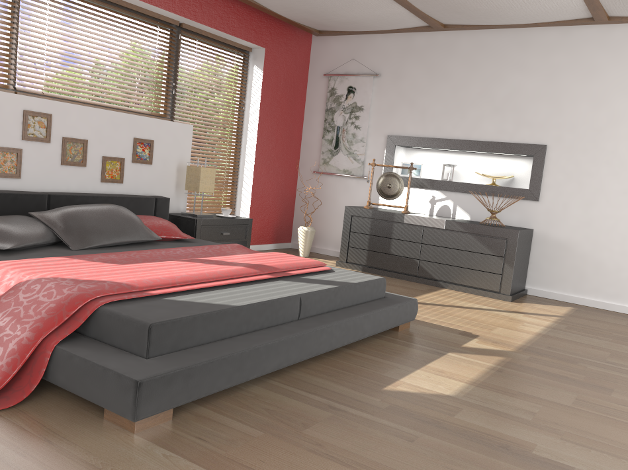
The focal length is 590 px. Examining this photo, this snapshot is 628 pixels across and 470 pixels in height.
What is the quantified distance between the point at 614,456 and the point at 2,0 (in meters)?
4.40

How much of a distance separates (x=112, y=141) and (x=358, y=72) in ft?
9.46

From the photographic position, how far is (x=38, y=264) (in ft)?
8.99

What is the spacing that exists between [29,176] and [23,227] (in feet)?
2.90

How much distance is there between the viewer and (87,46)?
4.54 m

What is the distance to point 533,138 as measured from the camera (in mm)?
5316

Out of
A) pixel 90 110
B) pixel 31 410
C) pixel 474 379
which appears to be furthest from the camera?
pixel 90 110

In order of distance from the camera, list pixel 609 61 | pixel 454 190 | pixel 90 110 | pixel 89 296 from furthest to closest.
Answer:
pixel 454 190, pixel 609 61, pixel 90 110, pixel 89 296

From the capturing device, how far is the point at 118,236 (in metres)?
3.67

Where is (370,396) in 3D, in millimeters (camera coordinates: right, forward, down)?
(235, 2447, 674)

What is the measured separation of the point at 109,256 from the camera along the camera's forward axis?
3125mm

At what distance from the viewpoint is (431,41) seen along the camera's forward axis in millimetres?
5836

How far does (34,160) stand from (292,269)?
6.70 ft

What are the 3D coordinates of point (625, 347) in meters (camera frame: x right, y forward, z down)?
(2.00, 3.75, 0.72)

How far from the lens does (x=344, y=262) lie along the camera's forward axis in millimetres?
5795

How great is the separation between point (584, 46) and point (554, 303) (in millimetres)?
2244

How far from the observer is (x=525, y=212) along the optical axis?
5375mm

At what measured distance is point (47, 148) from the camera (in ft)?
13.5

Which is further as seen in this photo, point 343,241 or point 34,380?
point 343,241

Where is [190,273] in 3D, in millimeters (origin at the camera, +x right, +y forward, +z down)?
(-584, 2797, 182)

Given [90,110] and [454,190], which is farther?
[454,190]

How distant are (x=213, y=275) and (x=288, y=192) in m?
3.89
